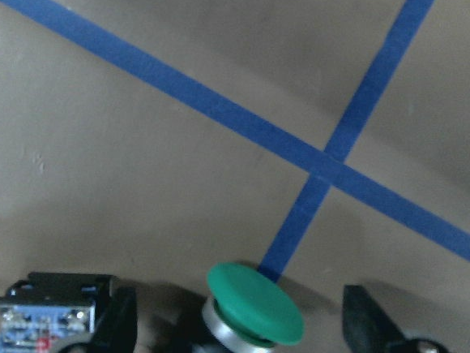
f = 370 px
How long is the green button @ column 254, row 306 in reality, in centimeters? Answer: It's about 3.9 centimeters long.
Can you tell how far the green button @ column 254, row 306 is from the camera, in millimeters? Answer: Somewhere near 129 millimeters.
